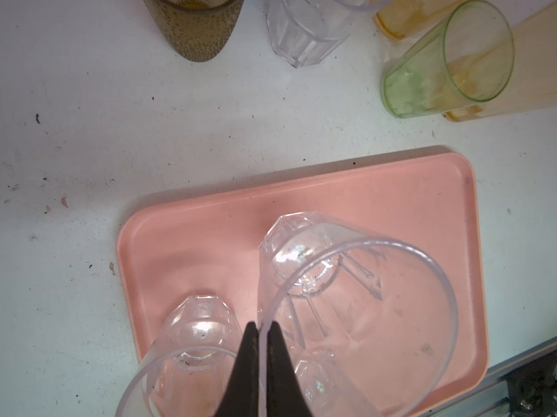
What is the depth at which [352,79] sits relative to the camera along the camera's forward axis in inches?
9.86

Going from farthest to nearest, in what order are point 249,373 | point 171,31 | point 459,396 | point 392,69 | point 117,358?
point 459,396 → point 392,69 → point 117,358 → point 171,31 → point 249,373

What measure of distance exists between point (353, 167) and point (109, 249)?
246mm

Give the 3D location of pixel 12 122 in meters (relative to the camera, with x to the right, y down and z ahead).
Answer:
(-0.208, -0.063, 0.166)

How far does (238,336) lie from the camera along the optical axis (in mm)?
195

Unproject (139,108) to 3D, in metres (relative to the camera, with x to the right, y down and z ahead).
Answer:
(-0.121, -0.081, 0.192)

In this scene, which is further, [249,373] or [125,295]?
[125,295]

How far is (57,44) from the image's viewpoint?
17.2 cm

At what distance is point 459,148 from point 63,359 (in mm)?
452

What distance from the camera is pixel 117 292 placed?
0.641ft

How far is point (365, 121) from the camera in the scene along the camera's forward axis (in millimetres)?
258

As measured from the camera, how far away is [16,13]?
0.534ft

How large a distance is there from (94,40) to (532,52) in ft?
1.16

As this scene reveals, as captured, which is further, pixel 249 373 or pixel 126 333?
pixel 126 333

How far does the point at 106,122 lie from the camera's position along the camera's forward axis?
0.607ft

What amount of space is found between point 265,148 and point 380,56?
0.16m

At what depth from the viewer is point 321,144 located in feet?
0.80

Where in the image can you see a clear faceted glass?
[358, 307]
